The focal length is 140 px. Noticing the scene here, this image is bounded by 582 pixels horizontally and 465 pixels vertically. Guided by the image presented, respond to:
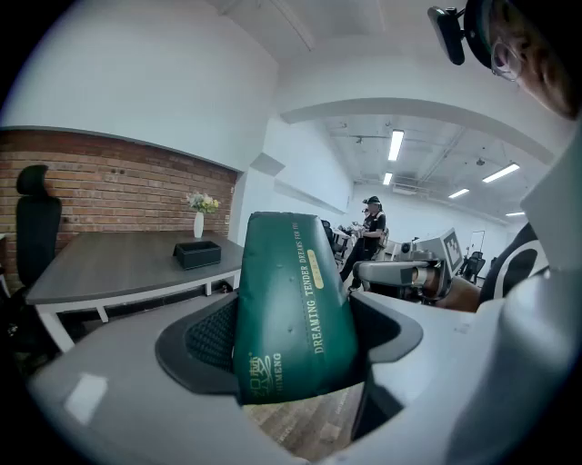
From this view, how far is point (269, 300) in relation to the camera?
0.097 m

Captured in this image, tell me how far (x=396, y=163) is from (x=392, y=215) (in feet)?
6.787

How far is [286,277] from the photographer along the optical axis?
0.106m

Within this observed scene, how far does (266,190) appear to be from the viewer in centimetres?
154.3

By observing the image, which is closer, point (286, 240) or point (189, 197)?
point (286, 240)

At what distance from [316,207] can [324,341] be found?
10.430 ft

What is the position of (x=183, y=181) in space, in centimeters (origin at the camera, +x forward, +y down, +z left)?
(93.9, -42.3, 92.4)

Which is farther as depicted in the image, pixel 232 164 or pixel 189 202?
pixel 232 164

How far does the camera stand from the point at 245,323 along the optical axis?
3.45 inches

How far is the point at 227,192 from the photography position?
133.3 cm

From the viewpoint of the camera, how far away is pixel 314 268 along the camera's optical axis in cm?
11.0

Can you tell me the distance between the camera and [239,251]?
3.073 ft

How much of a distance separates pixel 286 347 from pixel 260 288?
4.7 cm

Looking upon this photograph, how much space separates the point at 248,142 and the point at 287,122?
0.529 meters

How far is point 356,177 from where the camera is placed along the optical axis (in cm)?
484.5

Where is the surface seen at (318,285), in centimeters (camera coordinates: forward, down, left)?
(10.2, 4.3, -2.0)

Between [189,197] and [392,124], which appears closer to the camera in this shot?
[189,197]

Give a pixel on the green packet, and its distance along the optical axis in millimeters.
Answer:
(293, 304), 95 millimeters
